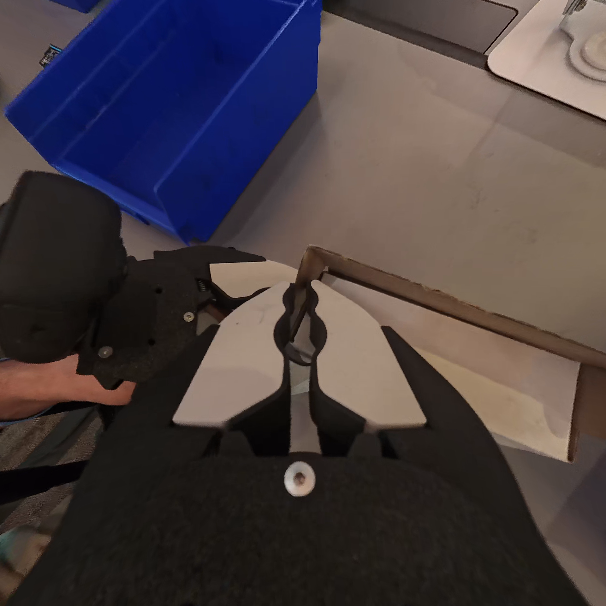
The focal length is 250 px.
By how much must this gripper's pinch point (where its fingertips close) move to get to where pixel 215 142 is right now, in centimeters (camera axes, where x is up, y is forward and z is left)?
(13.9, 9.1, 8.0)

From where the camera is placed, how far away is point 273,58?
245mm

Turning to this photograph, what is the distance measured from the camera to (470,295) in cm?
25.3

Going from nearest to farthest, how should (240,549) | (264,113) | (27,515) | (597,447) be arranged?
1. (240,549)
2. (597,447)
3. (264,113)
4. (27,515)

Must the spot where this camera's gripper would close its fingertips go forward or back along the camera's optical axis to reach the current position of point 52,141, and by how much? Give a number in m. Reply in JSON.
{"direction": "forward", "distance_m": 0.145}

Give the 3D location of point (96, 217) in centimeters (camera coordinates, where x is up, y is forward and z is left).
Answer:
(2.5, 7.5, 6.1)

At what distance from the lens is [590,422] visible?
123mm

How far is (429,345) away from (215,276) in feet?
0.452

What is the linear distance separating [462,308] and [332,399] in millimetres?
100

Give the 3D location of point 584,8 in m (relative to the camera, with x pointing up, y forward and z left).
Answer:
(0.373, 0.322, -0.356)

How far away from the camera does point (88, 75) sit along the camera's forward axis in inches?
11.39

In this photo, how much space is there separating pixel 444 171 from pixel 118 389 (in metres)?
0.377

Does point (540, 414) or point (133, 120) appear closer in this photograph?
point (540, 414)

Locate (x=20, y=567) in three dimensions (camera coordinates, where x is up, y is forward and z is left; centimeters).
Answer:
(-27.2, 26.2, 29.2)

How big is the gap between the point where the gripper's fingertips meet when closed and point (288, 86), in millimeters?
279

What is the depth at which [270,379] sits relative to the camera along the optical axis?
2.90 inches

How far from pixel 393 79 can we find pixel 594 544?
1.681 feet

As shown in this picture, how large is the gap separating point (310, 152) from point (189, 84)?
23.6cm

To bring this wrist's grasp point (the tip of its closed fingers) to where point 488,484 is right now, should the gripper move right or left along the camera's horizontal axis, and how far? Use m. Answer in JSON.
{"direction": "right", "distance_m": 0.039}

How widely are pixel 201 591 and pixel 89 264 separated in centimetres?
7.7

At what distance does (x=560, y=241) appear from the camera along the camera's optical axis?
0.840 ft

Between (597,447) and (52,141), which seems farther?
(52,141)

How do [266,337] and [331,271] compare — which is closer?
[266,337]

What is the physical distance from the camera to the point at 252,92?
0.244 m

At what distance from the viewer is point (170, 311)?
148mm

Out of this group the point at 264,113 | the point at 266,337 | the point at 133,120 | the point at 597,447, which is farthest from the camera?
the point at 133,120

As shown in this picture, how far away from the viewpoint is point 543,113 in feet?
0.976
